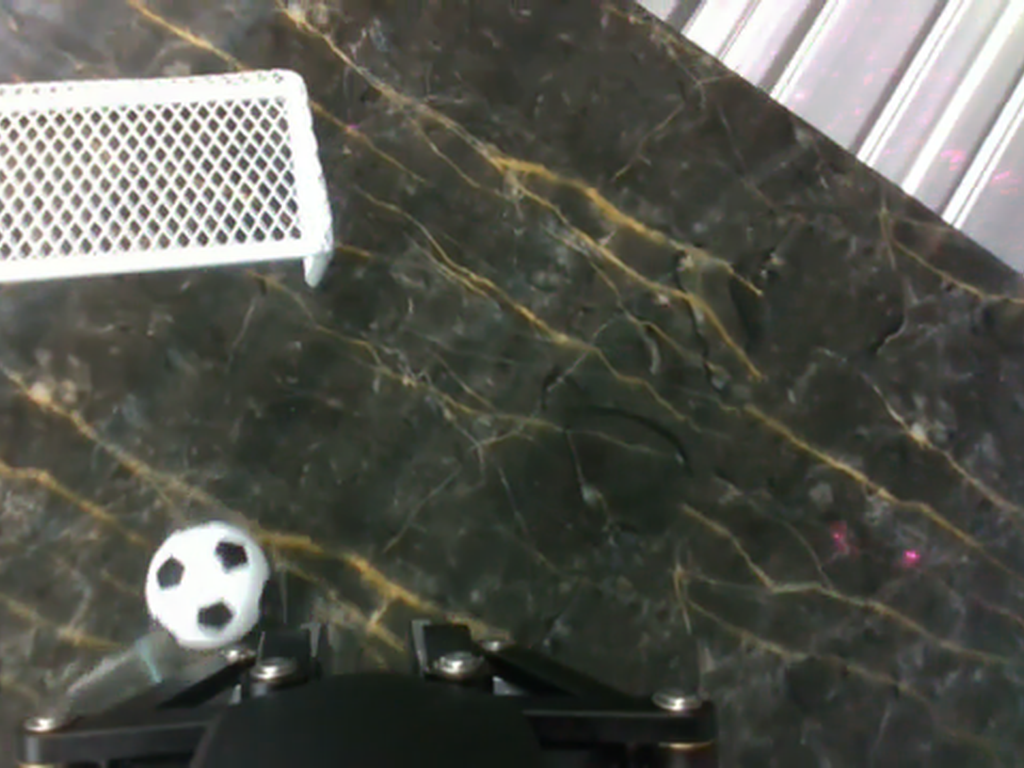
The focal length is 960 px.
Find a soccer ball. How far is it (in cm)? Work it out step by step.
Pixel: (210, 566)
Edge pixels: (190, 649), (220, 522)
Size in the image = √((220 − 190)² + (649 − 522)²) = 130 px
True size ≈ 3.7 cm
Depth = focal length × true size / size in the image = 960 × 3.7 / 130 = 27.3 cm
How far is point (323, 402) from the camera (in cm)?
31.0
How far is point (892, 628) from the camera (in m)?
0.334
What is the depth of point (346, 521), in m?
0.309
